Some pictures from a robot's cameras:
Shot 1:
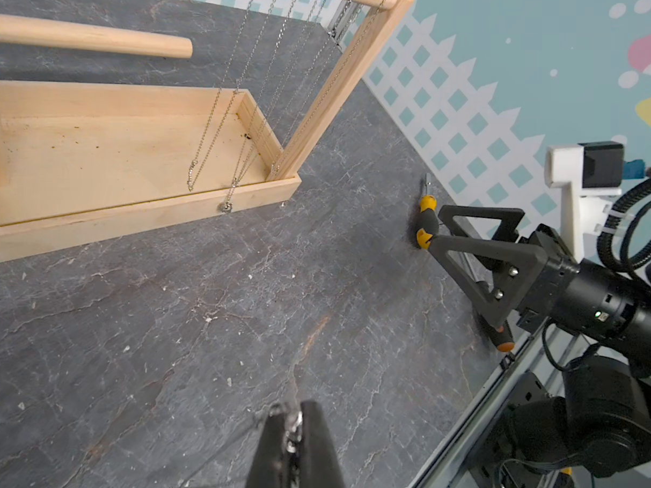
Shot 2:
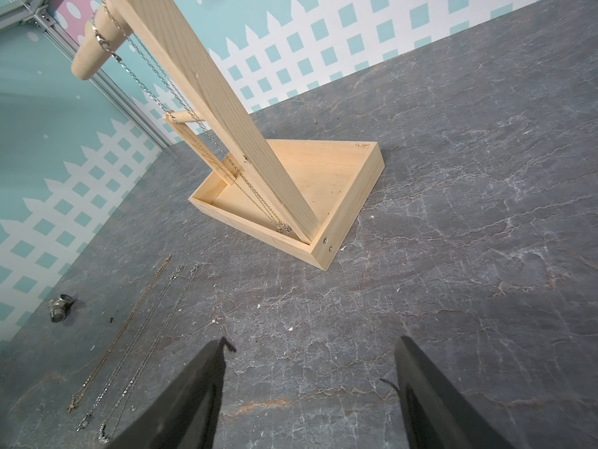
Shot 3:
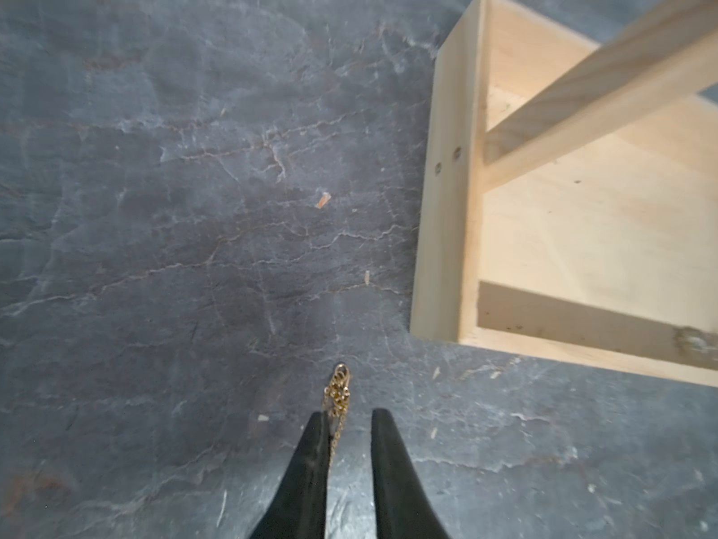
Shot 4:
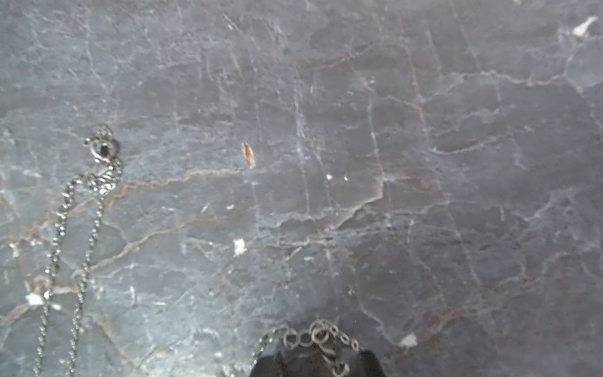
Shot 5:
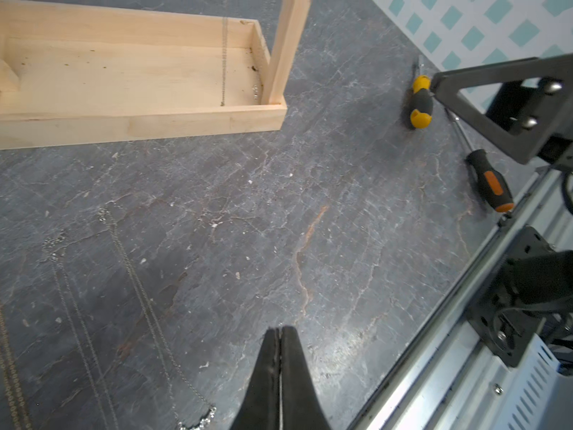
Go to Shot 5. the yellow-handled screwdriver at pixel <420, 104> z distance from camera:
38.4 cm
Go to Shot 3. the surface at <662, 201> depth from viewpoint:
21.5 cm
